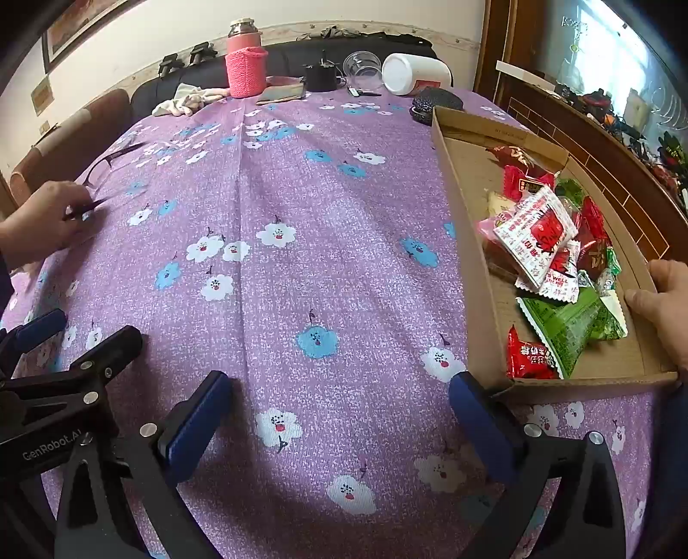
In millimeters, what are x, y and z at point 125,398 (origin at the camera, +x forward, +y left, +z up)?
(101, 117, -56)

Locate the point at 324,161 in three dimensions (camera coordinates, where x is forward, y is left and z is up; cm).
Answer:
(20.5, 1.3, 11.5)

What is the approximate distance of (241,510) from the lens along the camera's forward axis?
78 millimetres

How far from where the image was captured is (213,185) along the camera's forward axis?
0.20 meters

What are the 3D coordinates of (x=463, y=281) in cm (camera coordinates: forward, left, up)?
(13.6, -6.9, 0.8)

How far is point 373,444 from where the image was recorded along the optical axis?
97 millimetres

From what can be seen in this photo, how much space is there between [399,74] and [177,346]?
1.615ft

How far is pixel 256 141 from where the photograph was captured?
0.24m

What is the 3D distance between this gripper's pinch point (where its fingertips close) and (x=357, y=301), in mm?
35

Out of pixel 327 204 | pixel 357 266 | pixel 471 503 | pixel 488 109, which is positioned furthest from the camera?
pixel 488 109

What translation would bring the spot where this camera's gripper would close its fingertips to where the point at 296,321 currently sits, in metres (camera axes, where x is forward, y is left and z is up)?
(0.000, 0.023, 0.024)

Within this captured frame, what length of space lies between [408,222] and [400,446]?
0.442 ft

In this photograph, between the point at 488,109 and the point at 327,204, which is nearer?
the point at 327,204

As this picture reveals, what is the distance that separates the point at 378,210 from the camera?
0.563 feet

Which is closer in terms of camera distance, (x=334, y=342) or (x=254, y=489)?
(x=254, y=489)

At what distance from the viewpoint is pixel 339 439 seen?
0.10 meters

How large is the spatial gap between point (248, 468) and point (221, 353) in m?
0.06

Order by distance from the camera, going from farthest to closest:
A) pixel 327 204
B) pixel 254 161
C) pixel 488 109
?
pixel 488 109
pixel 254 161
pixel 327 204

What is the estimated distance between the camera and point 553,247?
11.3 centimetres

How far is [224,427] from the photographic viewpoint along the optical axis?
0.10 metres

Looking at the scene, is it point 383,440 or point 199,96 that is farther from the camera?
point 199,96

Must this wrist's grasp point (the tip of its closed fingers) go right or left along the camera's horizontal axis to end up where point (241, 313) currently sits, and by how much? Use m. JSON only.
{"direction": "left", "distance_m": 0.053}

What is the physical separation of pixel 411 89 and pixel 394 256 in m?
0.39

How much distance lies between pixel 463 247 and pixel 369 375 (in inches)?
3.47

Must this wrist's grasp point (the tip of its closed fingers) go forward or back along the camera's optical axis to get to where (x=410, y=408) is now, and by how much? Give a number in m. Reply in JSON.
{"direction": "back", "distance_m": 0.024}

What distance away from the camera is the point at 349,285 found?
14.0 centimetres
